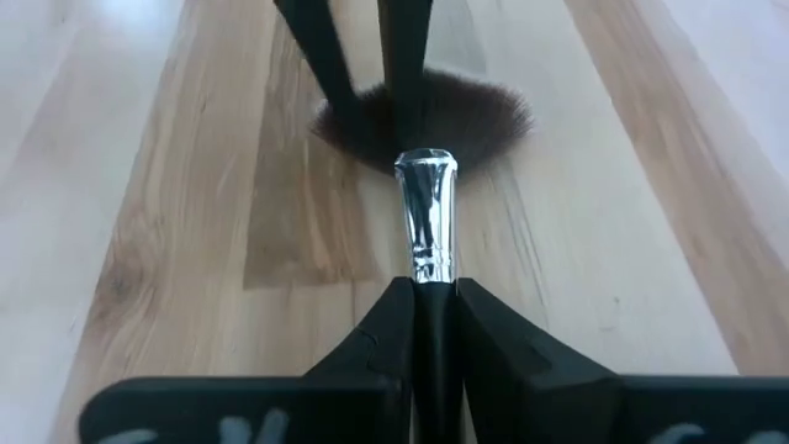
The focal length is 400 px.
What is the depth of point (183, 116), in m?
0.15
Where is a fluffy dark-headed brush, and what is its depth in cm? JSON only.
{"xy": [475, 122], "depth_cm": 13.8}
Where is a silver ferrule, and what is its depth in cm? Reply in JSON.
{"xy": [425, 167], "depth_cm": 11.6}
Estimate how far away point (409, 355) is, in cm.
7.3
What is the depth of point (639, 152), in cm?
13.6
